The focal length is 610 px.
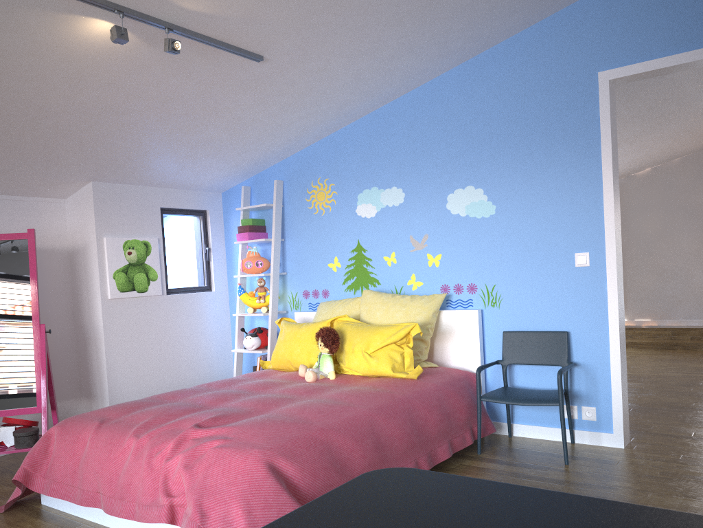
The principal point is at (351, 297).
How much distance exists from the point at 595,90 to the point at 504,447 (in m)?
2.12

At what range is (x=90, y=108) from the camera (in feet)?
10.8

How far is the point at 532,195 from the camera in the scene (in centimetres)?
368

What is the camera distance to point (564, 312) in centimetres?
362

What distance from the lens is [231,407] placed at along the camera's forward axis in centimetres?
302

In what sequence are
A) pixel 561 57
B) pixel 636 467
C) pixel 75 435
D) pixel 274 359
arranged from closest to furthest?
1. pixel 75 435
2. pixel 636 467
3. pixel 561 57
4. pixel 274 359

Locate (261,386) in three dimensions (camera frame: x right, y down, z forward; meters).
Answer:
(-0.51, 0.51, 3.49)

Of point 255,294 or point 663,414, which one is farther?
point 255,294

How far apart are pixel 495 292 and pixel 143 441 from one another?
7.48 feet

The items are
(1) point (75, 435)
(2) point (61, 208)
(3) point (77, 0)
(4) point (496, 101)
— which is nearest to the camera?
(3) point (77, 0)

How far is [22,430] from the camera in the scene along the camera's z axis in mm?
3686

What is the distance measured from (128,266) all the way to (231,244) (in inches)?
39.1

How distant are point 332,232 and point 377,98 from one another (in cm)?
103

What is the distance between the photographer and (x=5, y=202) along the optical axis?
4.17 meters

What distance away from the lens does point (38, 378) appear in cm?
373

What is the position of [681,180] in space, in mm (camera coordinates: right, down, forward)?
(4850, -1718, 8937)

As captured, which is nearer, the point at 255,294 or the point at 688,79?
the point at 255,294

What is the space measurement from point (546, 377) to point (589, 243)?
2.77 ft

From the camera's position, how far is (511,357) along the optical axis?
3.73m

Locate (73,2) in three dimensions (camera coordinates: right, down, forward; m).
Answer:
(-1.11, -1.18, 2.43)

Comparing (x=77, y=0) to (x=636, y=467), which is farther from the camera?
(x=636, y=467)

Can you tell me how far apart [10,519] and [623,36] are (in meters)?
4.03

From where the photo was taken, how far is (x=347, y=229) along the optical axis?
4.51m
